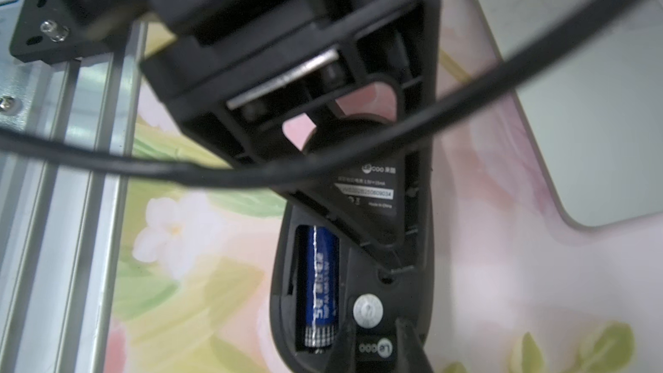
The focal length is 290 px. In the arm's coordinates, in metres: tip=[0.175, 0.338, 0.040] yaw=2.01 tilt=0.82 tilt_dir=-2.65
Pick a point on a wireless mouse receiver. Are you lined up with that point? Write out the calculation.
Wireless mouse receiver: at (374, 349)
Going straight down, the gripper lands at: (375, 336)
Offset right in the picture ~ 0.000 m
Offset up in the picture ~ -0.003 m
Picture right, in the arm's axes = (cos(yaw), sin(yaw)) = (cos(2.01), sin(2.01)) = (-0.425, 0.905)
Picture up, in the arm's axes = (-sin(yaw), cos(yaw)) = (-0.905, -0.425)
Move = offset right * picture right + offset up * picture up = 0.000 * (-0.425, 0.905) + (-0.003) * (-0.905, -0.425) = (0.003, 0.001) m
Goal = tip + move = (0.175, 0.338) + (0.003, 0.001) = (0.178, 0.339) m
Distance to move = sqrt(0.003**2 + 0.001**2) = 0.003 m
Lined up (within 0.02 m)? 0.003 < 0.02, so yes
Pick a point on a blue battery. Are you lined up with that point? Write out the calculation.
Blue battery: at (320, 278)
Going straight down, the gripper lands at: (375, 336)
Offset right in the picture ~ -0.021 m
Offset up in the picture ~ 0.017 m
Picture right, in the arm's axes = (cos(yaw), sin(yaw)) = (cos(2.01), sin(2.01)) = (-0.425, 0.905)
Picture up, in the arm's axes = (-sin(yaw), cos(yaw)) = (-0.905, -0.425)
Move = offset right * picture right + offset up * picture up = -0.021 * (-0.425, 0.905) + 0.017 * (-0.905, -0.425) = (-0.006, -0.026) m
Goal = tip + move = (0.175, 0.338) + (-0.006, -0.026) = (0.169, 0.312) m
Distance to move = sqrt((-0.006)**2 + (-0.026)**2) = 0.027 m
Lined up (within 0.02 m)? 0.027 >= 0.02, so no
